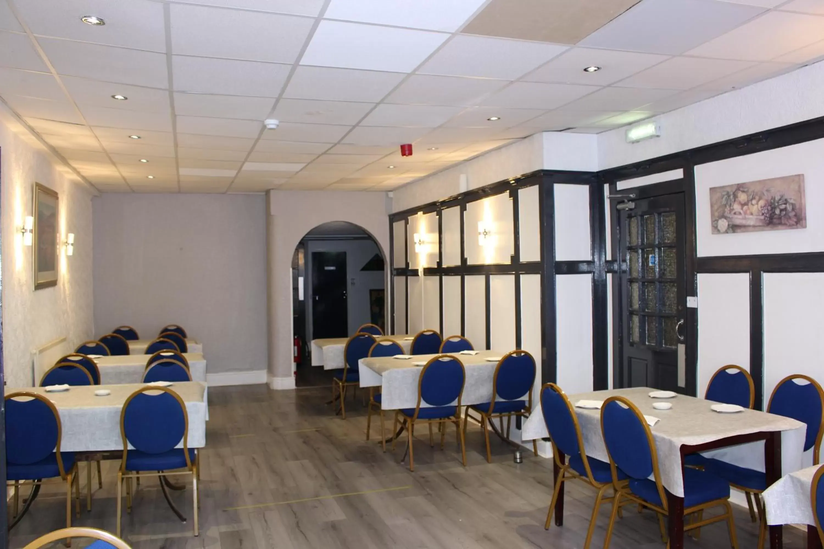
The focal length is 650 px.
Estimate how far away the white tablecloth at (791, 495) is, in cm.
284.0
